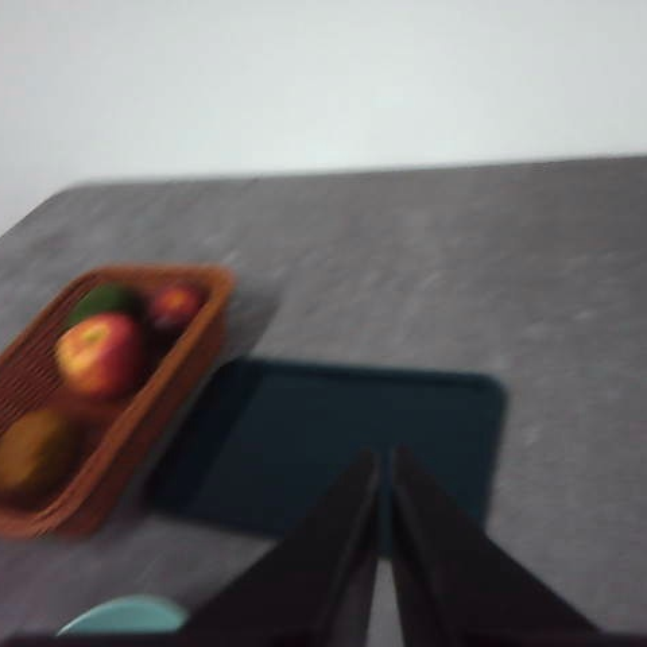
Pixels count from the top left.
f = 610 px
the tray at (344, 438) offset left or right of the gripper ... left: 1.2 inches
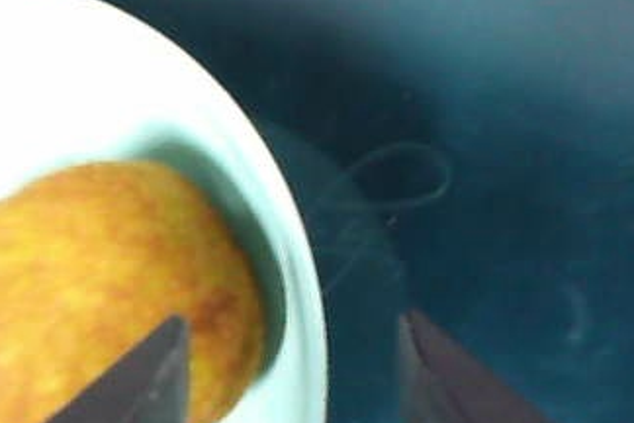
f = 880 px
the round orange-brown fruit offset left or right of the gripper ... left: 1.5 inches
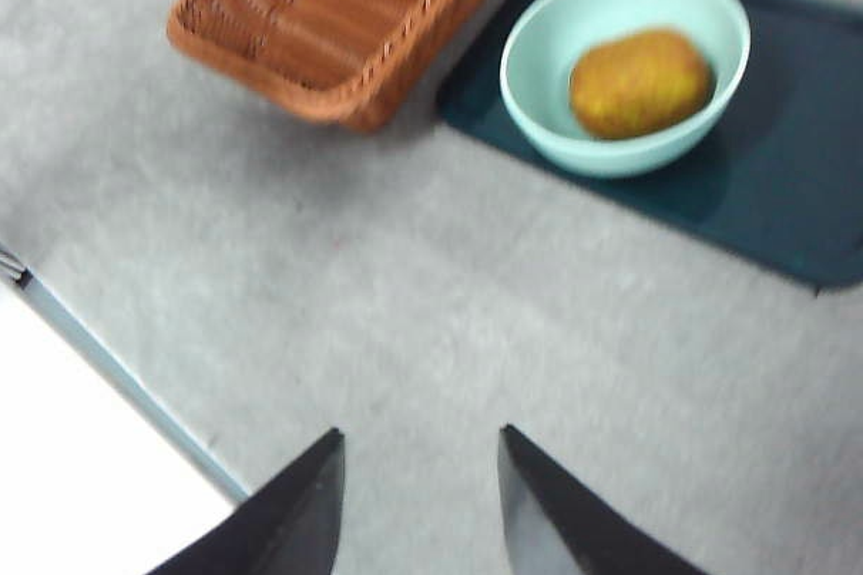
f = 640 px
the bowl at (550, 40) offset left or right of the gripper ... right: 3.0 inches
